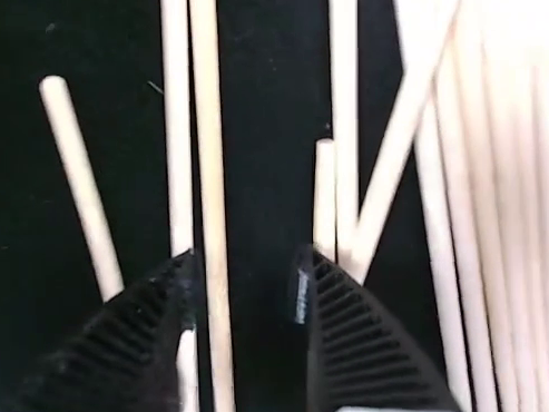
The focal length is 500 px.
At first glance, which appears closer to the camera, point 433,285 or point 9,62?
point 9,62

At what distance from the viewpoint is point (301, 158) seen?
129mm

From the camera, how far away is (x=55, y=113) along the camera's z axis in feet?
0.391

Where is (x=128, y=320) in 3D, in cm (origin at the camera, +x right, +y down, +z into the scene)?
(-3.0, 2.4, 10.3)

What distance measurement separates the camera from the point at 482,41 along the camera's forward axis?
0.122 m

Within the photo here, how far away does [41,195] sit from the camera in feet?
0.415

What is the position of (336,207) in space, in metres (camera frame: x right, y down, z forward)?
(0.016, 0.000, 0.135)

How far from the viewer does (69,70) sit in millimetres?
116

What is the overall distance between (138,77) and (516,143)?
9.3 centimetres

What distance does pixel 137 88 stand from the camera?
11.9cm

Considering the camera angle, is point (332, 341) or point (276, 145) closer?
point (332, 341)

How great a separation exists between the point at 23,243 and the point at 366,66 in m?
0.099

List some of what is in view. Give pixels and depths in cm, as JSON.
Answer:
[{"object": "loose chopsticks", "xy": [208, 163], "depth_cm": 12.7}]

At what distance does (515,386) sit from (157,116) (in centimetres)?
12.9

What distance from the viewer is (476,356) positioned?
0.151 m

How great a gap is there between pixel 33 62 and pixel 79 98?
0.042ft

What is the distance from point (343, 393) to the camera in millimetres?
89

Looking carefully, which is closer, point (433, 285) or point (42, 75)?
point (42, 75)
